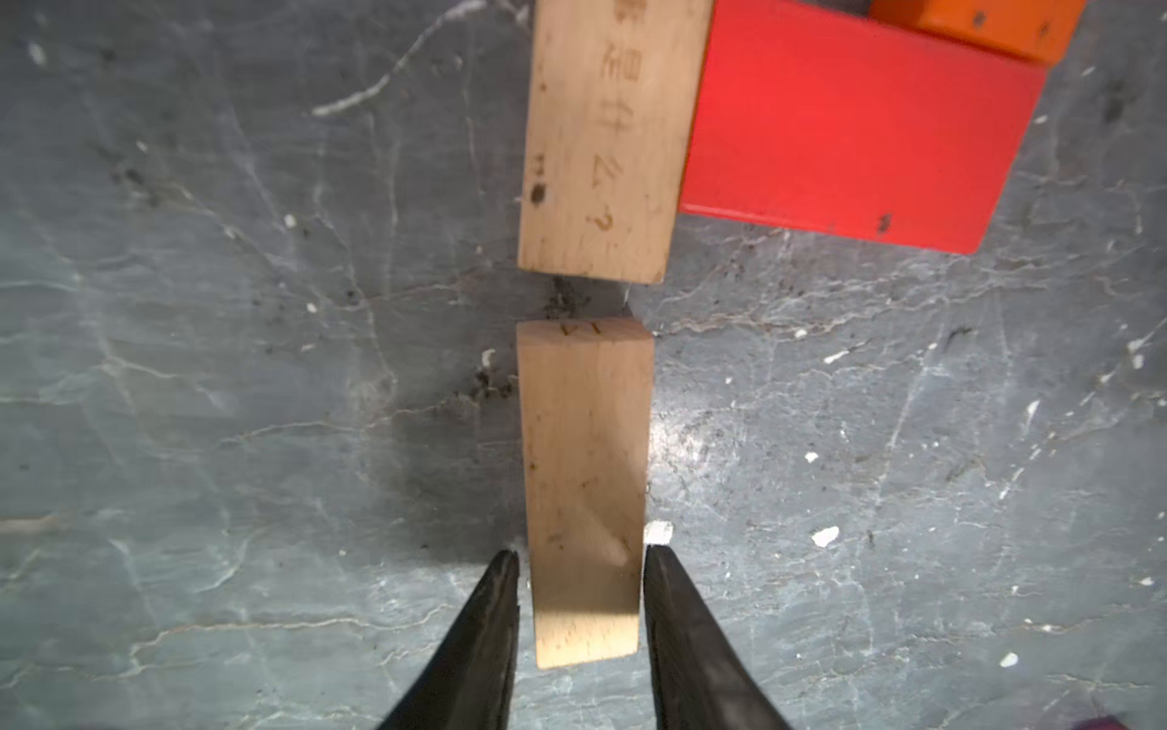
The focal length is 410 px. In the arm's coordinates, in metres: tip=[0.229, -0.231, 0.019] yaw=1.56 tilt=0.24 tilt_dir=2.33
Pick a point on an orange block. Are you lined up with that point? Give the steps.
Orange block: at (1027, 28)
Where the gripper would land: (582, 580)
Offset right in the image ~ 0.070 m
Offset up in the image ~ 0.103 m
Image right, in the arm's axes = (cos(yaw), sin(yaw)) = (cos(1.56), sin(1.56)) = (0.011, 1.000)
Image up, in the arm's axes = (-sin(yaw), cos(yaw)) = (-1.000, 0.011)
Move = offset right * image right + offset up * image up = 0.070 * (0.011, 1.000) + 0.103 * (-1.000, 0.011) = (-0.102, 0.071) m
Goal = tip + move = (0.229, -0.231) + (-0.102, 0.071) = (0.127, -0.160) m
Length of the move = sqrt((-0.102)**2 + 0.071**2) = 0.124 m
Lined up (within 0.02 m)? 0.124 >= 0.02, so no
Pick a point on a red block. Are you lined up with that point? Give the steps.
Red block: at (860, 125)
Where the gripper would land: (582, 580)
Offset right in the image ~ 0.044 m
Offset up in the image ~ 0.088 m
Image right, in the arm's axes = (cos(yaw), sin(yaw)) = (cos(1.56), sin(1.56)) = (0.011, 1.000)
Image up, in the arm's axes = (-sin(yaw), cos(yaw)) = (-1.000, 0.011)
Move = offset right * image right + offset up * image up = 0.044 * (0.011, 1.000) + 0.088 * (-1.000, 0.011) = (-0.088, 0.045) m
Goal = tip + move = (0.229, -0.231) + (-0.088, 0.045) = (0.141, -0.186) m
Length of the move = sqrt((-0.088)**2 + 0.045**2) = 0.099 m
Lined up (within 0.02 m)? 0.099 >= 0.02, so no
